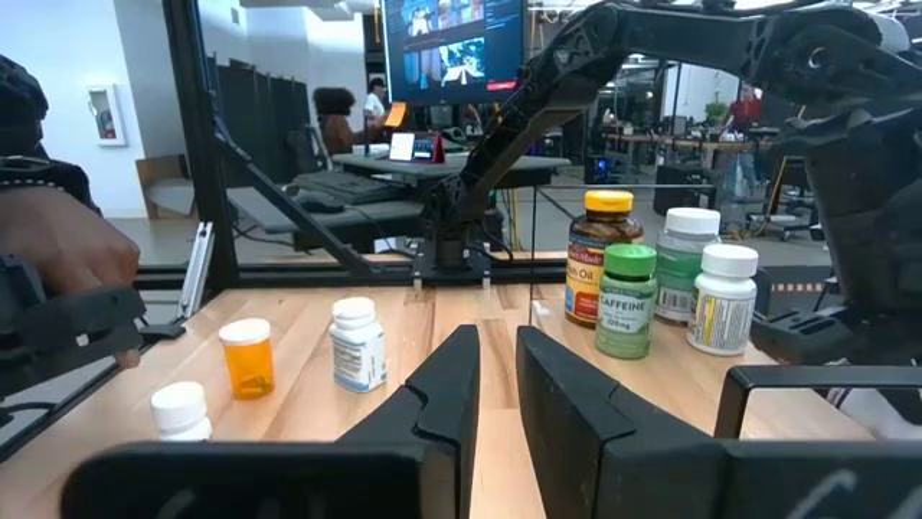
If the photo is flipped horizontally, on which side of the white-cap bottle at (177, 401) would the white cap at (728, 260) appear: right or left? left
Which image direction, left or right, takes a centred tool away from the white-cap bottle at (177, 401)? right
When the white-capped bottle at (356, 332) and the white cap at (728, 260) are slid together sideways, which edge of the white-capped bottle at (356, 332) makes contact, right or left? right
